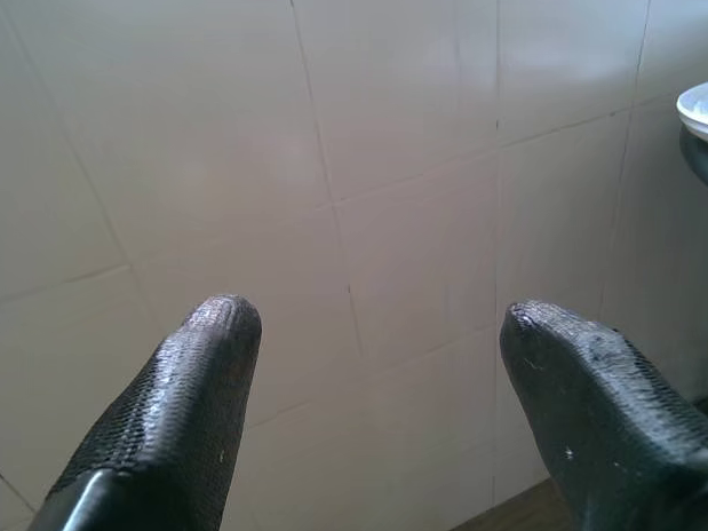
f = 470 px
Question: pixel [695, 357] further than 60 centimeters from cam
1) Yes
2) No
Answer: 1

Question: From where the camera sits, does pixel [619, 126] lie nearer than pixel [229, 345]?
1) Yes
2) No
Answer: 2

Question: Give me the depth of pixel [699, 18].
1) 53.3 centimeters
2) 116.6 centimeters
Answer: 1

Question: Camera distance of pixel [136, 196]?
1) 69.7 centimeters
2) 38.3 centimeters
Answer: 2

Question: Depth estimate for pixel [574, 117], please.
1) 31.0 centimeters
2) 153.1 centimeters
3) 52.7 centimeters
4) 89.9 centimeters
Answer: 3

